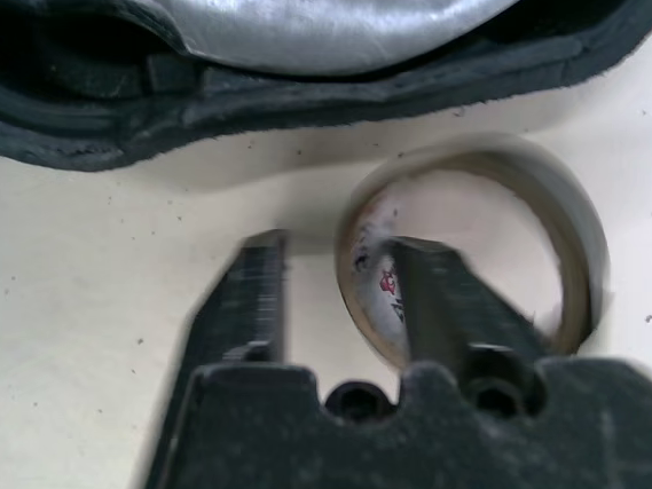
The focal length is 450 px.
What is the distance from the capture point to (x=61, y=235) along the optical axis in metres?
0.105

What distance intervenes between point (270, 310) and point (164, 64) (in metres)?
0.047

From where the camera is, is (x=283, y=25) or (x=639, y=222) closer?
(x=283, y=25)

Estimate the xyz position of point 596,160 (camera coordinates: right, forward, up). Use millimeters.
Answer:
(71, 120, 22)

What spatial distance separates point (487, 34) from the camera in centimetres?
8.7

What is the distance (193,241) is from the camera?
0.361 feet

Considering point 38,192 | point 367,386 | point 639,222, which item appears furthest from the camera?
point 639,222

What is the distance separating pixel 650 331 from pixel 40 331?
167 millimetres

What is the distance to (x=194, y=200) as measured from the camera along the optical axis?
0.108m

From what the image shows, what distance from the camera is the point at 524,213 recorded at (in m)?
0.124

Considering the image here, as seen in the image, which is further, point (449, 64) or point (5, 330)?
point (5, 330)

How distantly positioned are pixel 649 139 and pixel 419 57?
0.264 feet

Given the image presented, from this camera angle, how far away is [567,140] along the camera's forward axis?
0.385 ft

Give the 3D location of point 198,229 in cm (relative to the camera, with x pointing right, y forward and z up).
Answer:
(-3.1, 11.0, 0.4)

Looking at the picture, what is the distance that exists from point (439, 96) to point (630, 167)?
7.2 cm

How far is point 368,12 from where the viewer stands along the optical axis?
8.1 centimetres

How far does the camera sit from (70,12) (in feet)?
0.244
